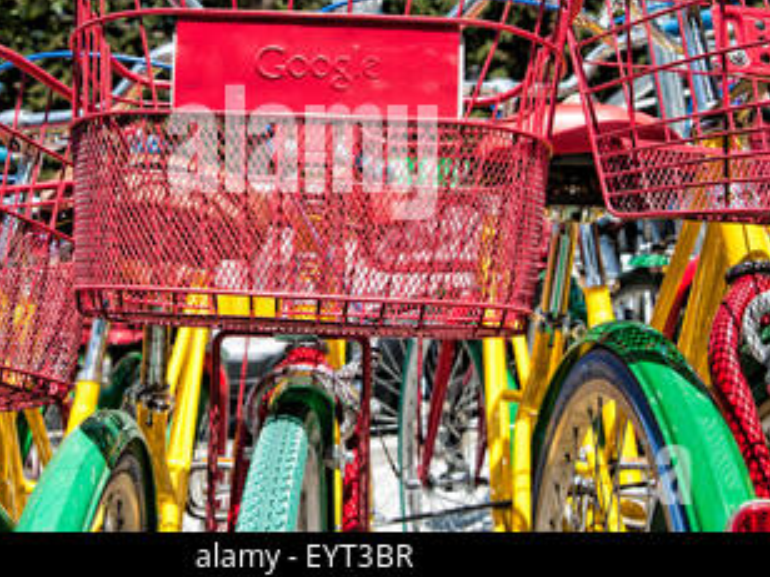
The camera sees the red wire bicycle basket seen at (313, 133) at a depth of 134 centimeters.
